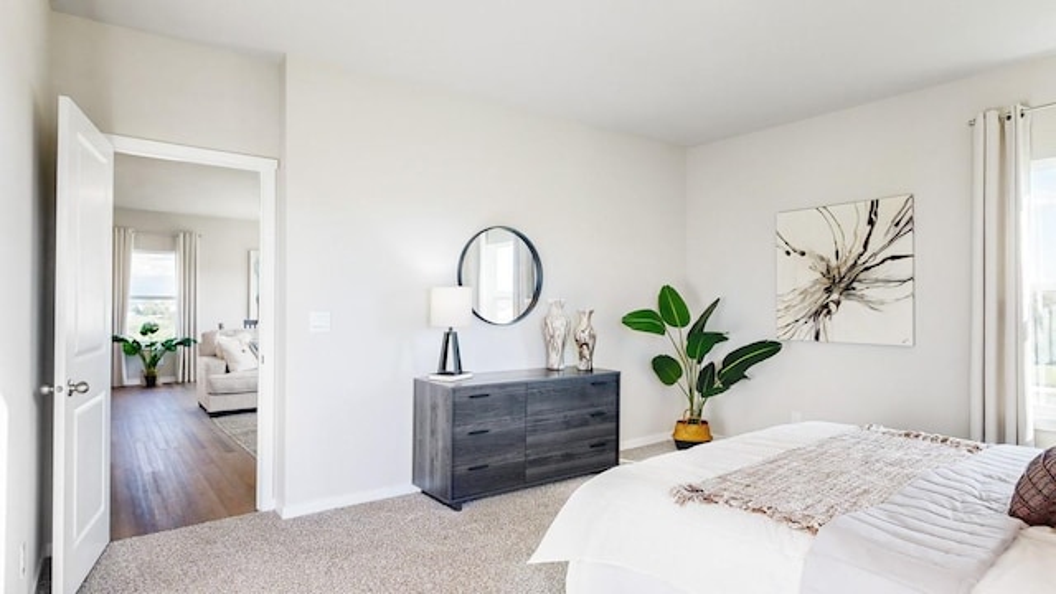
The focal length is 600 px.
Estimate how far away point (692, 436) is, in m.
4.746
